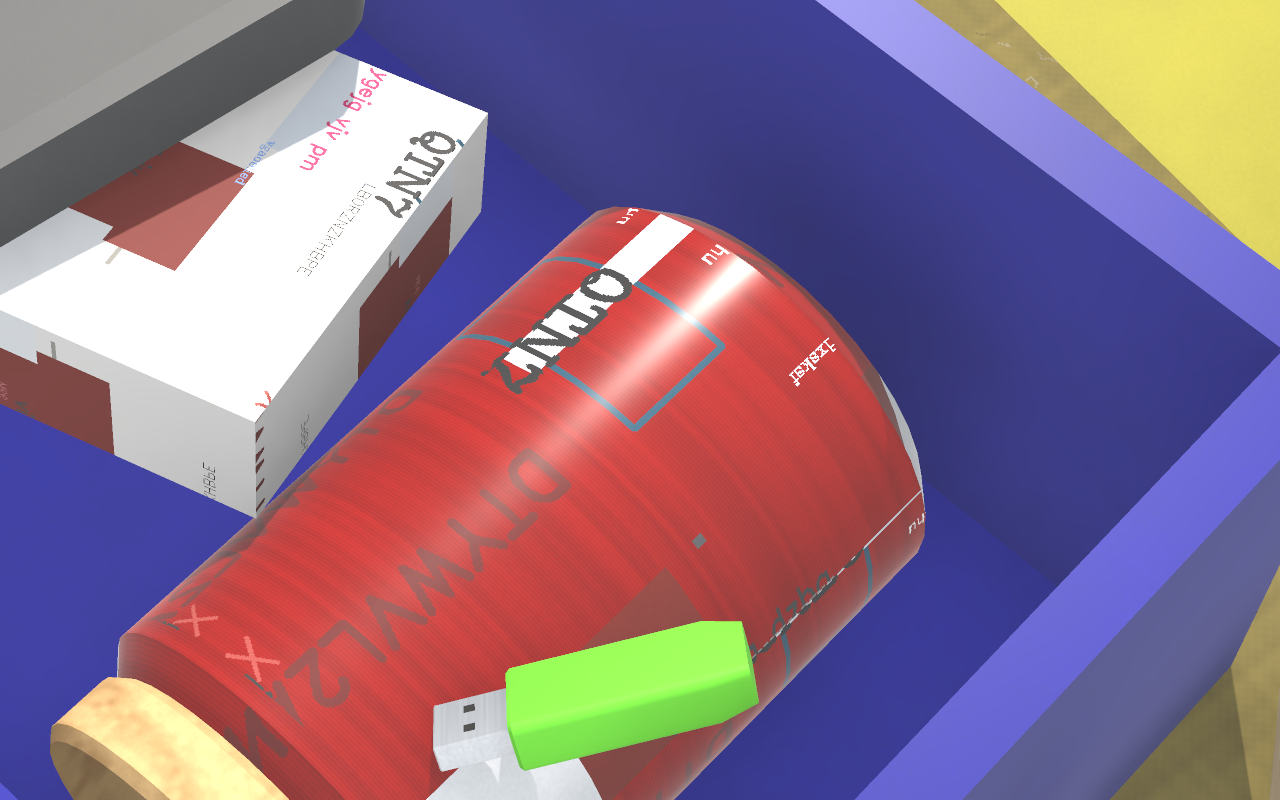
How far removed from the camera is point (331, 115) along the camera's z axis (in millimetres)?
519

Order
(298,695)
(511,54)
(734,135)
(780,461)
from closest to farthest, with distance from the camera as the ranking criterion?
(298,695) → (780,461) → (734,135) → (511,54)

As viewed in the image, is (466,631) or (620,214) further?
(620,214)

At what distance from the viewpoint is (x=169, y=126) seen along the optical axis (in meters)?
0.502

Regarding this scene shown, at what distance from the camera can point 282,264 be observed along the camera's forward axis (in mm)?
496

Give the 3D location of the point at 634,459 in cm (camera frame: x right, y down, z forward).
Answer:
(-0.1, 1.0, 47.9)

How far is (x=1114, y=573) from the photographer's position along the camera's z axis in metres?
0.433

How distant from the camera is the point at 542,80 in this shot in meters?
0.574

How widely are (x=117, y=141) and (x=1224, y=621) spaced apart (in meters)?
0.203

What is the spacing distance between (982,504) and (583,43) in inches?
4.47

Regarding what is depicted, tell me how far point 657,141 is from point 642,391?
85 millimetres

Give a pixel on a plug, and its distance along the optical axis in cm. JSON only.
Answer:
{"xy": [603, 698], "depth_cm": 44.4}

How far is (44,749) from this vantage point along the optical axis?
21.31 inches

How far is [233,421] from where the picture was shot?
1.566 feet

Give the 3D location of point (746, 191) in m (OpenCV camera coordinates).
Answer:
(0.019, -0.038, 0.543)

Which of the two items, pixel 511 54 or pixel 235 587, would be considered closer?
pixel 235 587

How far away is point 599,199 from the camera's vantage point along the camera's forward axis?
59.1 cm

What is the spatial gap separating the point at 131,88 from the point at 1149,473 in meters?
0.182
